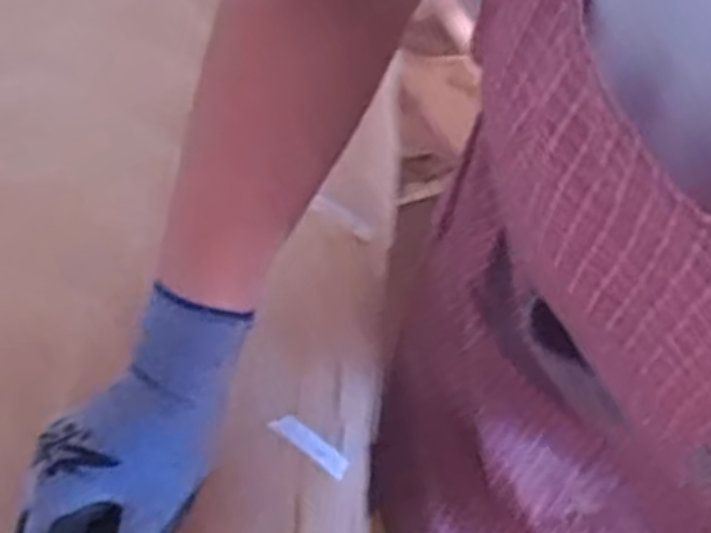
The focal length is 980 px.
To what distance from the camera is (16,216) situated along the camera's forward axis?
2.043 feet

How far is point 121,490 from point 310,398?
154 mm

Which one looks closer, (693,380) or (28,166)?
(693,380)

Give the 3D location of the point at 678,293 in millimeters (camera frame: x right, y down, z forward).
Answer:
(84, 7, 255)

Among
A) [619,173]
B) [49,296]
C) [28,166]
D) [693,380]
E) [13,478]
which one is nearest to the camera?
[619,173]

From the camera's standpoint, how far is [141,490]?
455 millimetres

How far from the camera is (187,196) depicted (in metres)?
0.47

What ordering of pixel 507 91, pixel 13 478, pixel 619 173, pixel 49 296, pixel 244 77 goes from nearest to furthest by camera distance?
1. pixel 619 173
2. pixel 507 91
3. pixel 244 77
4. pixel 13 478
5. pixel 49 296

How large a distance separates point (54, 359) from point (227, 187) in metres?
0.17

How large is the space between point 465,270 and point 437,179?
0.97 metres

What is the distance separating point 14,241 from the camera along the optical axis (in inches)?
24.00

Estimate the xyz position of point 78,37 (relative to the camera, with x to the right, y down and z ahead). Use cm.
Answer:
(-19.8, -16.4, 70.4)

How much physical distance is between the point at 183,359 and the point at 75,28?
0.34m

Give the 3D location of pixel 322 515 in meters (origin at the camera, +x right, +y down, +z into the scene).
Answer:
(-0.018, 0.140, 0.552)

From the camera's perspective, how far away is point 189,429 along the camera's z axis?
0.46 m

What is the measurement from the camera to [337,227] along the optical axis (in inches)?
24.68

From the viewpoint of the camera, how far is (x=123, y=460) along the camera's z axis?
1.492ft

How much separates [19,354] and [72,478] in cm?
13.2

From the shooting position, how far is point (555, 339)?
44.4cm

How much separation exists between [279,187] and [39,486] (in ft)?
0.58

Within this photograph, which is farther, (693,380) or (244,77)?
(244,77)

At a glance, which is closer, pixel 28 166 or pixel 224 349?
pixel 224 349

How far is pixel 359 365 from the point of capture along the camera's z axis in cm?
60.1
